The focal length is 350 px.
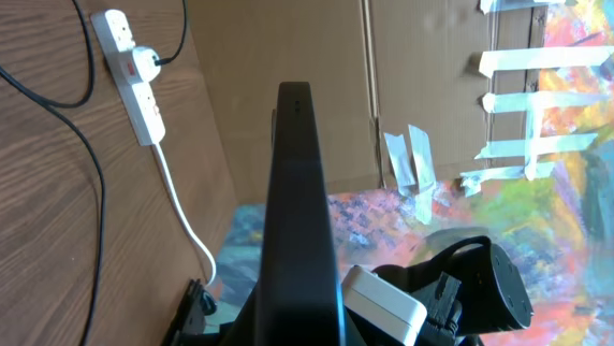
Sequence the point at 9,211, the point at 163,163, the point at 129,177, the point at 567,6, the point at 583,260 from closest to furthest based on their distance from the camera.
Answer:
the point at 9,211
the point at 129,177
the point at 163,163
the point at 567,6
the point at 583,260

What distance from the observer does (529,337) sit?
4.235ft

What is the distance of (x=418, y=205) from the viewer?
1068mm

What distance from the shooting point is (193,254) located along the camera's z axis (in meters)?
0.714

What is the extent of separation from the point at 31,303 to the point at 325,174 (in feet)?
2.547

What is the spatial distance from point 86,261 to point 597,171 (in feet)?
4.136

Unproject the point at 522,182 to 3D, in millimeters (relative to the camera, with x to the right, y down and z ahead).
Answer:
(630, 26, 1029)

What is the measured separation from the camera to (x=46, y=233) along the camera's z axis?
14.33 inches

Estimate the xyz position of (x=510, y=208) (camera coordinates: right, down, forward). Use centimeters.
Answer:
(61.7, 10.9, 106.6)

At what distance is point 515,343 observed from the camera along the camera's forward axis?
1.305 meters

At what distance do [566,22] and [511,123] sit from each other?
264mm

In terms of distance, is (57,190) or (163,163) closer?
(57,190)

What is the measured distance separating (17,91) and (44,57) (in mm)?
64

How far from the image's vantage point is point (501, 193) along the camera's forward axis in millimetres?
1045

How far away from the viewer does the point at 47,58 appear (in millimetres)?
395

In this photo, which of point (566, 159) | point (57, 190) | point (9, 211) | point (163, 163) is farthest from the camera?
point (566, 159)

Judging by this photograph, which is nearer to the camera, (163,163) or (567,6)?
(163,163)

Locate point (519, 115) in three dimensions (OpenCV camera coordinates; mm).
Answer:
(571, -155, 944)

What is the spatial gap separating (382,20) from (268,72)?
1.019 feet

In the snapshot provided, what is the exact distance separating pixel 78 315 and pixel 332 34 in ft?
2.506

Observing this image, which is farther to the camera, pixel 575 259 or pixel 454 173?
pixel 575 259

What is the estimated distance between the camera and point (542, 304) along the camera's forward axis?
1.223 m

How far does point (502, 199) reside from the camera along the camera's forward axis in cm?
105.4
